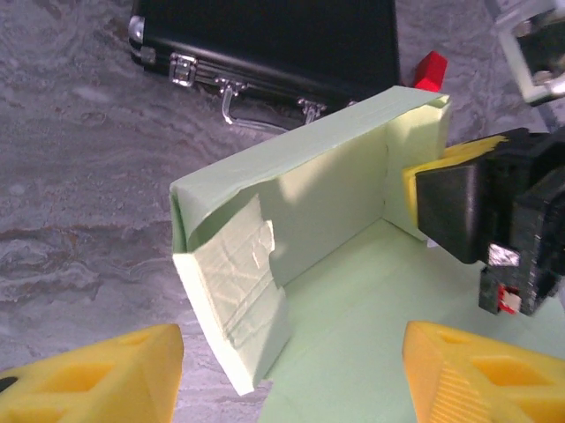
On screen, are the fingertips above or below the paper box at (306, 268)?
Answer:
below
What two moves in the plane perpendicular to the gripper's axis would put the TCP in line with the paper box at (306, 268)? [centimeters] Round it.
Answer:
1 cm right; 6 cm down
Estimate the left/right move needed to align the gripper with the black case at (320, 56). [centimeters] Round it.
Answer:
3 cm right
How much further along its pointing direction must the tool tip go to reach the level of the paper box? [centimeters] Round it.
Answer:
12 cm
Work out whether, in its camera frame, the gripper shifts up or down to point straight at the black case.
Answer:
up
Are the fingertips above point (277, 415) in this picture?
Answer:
yes
